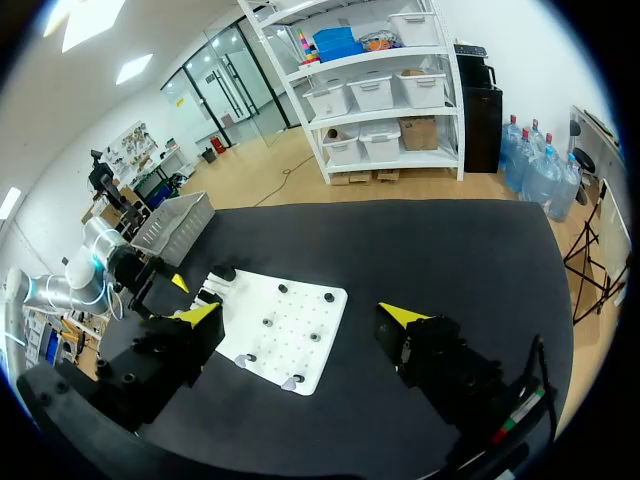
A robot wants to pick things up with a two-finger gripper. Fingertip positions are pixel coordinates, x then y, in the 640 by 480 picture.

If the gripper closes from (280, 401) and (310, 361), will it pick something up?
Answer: Yes

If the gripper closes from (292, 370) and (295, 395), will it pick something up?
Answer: Yes

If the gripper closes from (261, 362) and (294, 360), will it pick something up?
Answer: No

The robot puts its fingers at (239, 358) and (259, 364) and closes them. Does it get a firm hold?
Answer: Yes

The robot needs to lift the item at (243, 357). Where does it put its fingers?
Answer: [[243, 374], [254, 347]]

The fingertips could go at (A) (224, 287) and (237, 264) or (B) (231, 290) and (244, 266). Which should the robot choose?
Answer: A

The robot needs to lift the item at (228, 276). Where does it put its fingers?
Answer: [[220, 284], [232, 264]]

